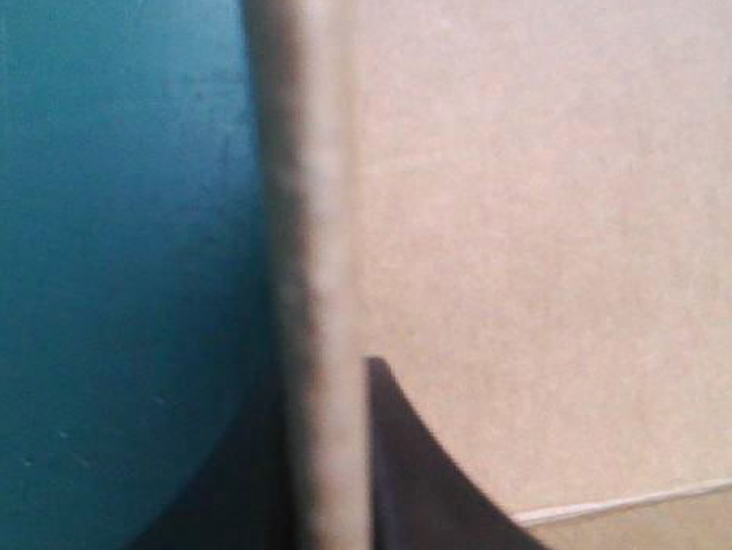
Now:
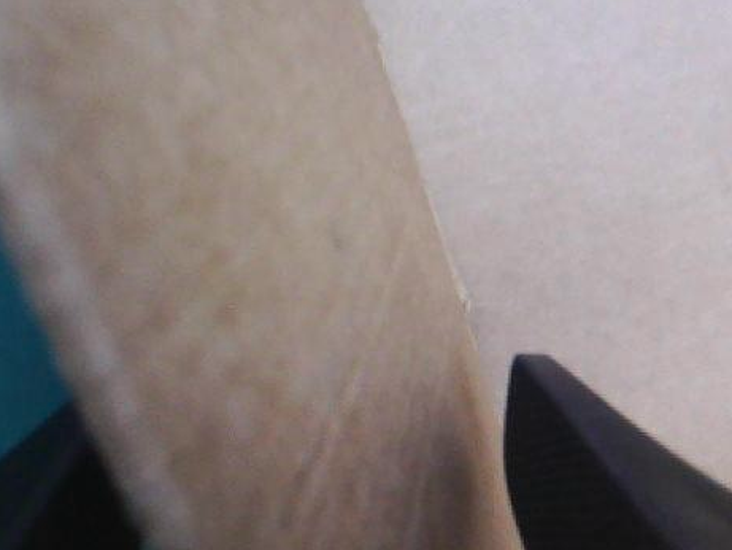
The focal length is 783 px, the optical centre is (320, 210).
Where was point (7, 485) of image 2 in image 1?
on the gripper
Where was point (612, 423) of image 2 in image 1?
on the gripper
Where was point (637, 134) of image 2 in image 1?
[498, 230]
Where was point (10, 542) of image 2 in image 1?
on the gripper
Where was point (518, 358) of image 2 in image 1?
on the gripper
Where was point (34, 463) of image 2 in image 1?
on the gripper
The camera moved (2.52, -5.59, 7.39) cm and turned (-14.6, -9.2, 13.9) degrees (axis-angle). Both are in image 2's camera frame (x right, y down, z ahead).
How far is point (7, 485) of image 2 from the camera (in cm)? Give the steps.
Same point in image 1: it moves with the camera, so can't triangulate
Estimated depth ≈ 8.3 cm
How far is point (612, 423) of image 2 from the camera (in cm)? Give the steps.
Same point in image 1: it moves with the camera, so can't triangulate
Estimated depth ≈ 9.4 cm
